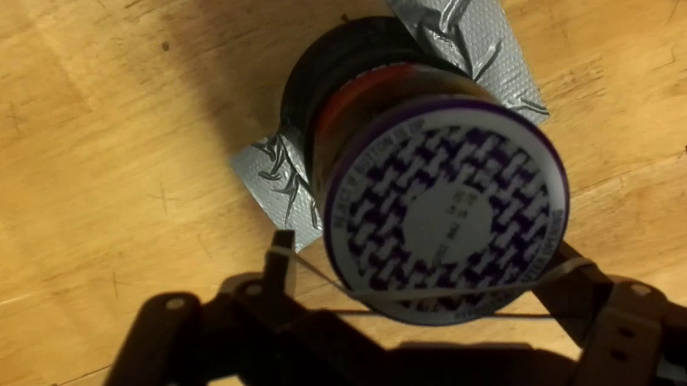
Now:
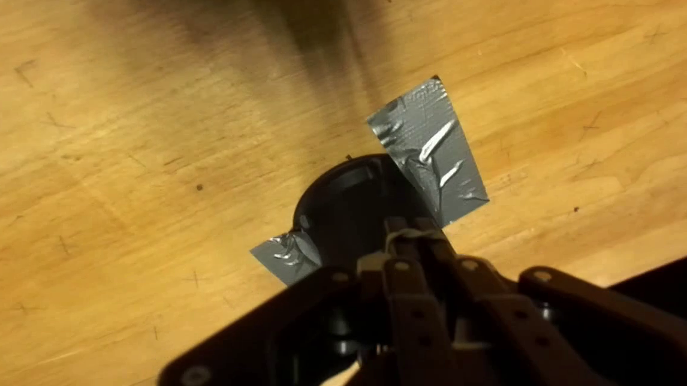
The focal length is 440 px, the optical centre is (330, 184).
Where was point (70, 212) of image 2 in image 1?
[23, 68]
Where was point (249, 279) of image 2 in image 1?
[228, 209]
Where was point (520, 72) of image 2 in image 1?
out of view
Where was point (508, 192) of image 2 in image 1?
[575, 102]
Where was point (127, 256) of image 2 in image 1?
[82, 145]
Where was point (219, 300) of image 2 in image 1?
[190, 237]
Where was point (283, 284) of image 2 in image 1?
[273, 225]
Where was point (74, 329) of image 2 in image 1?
[19, 254]
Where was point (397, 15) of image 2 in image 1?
out of view
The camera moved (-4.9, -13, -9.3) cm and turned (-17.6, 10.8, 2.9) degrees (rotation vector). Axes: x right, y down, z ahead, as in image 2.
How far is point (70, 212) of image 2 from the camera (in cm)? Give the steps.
In image 1: (23, 68)
Lens distortion: small
With the camera's turn undone = (23, 68) rotated by (17.6, -10.8, -2.9) degrees = (-200, -112)
Disparity in y = -112 − 212 = -324 px
Pixels from centre = -112 − 184 = -296 px
Depth = (focal length × move down − pixels from centre × move ahead) ÷ disparity = (440 × (-13) − (-296) × (-9.3)) ÷ (-324) = (-5720 − 2752.8) ÷ (-324) = -8472.8 ÷ (-324) = 26.2 cm
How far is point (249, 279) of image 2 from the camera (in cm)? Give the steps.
In image 1: (228, 209)
Lens distortion: small
With the camera's turn undone = (228, 209) rotated by (17.6, -10.8, -2.9) degrees = (128, 76)
Disparity in y = 76 − 279 = -203 px
Pixels from centre = 76 − 184 = -108 px
Depth = (focal length × move down − pixels from centre × move ahead) ÷ disparity = (440 × (-13) − (-108) × (-9.3)) ÷ (-203) = (-5720 − 1004.4) ÷ (-203) = -6724.4 ÷ (-203) = 33.1 cm
